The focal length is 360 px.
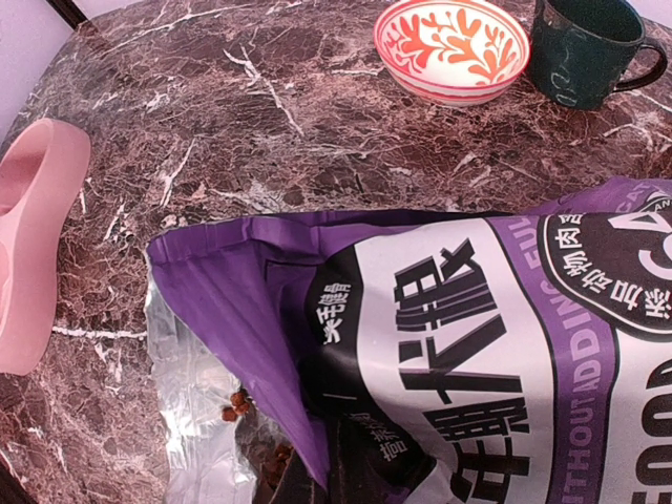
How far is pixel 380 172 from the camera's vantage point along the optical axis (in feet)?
0.84

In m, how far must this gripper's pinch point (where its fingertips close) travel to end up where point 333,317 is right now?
0.03

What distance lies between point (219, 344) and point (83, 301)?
0.919 feet

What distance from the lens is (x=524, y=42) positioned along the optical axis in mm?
201

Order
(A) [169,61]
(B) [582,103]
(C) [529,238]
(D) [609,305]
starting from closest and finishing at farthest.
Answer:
(D) [609,305] < (C) [529,238] < (B) [582,103] < (A) [169,61]

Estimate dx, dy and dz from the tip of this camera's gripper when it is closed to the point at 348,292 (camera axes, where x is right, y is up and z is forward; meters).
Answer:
(0.006, 0.040, 0.014)

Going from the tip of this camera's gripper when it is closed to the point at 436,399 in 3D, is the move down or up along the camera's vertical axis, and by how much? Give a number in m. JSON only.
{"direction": "up", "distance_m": 0.018}

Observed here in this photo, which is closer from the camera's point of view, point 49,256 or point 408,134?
point 408,134

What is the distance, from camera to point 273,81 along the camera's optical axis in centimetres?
30.9

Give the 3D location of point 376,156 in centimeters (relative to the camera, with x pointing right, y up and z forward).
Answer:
(3.7, 7.2, 26.1)

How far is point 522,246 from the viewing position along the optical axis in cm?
9.0

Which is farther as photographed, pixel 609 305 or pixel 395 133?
pixel 395 133

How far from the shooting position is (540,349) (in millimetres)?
67

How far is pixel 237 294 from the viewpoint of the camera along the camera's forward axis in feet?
0.32

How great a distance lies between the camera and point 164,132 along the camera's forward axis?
32.1 cm

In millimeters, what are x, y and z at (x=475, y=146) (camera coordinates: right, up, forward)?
(112, 80, 247)

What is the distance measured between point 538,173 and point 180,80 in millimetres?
362

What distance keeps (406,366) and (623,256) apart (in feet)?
0.21

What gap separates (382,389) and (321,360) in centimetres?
1.8

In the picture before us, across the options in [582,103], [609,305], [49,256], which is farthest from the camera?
[49,256]

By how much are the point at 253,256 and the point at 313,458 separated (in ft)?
0.21

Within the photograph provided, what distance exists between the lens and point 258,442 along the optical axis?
16.8 centimetres

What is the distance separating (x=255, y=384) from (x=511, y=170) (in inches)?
9.31

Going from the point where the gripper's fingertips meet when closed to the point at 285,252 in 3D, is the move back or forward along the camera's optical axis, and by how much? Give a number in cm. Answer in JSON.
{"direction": "forward", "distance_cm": 2.8}

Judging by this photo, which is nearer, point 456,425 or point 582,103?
point 456,425

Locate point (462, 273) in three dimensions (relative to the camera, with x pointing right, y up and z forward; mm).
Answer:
(37, -6, 94)

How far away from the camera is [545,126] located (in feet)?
0.79
